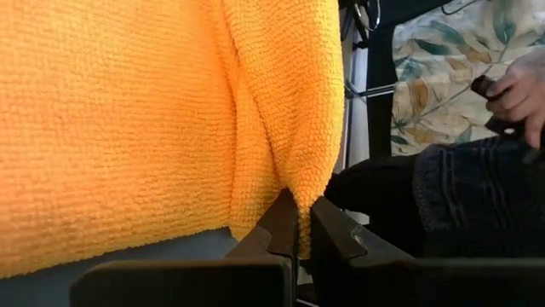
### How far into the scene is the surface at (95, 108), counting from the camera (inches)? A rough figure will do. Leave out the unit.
3

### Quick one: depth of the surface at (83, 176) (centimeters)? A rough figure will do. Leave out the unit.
8

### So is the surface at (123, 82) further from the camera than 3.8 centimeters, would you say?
Yep

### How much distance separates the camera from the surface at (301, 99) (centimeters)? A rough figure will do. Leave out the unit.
10

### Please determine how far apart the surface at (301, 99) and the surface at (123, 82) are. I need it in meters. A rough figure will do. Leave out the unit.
0.06

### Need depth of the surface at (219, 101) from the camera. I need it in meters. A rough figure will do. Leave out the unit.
0.12

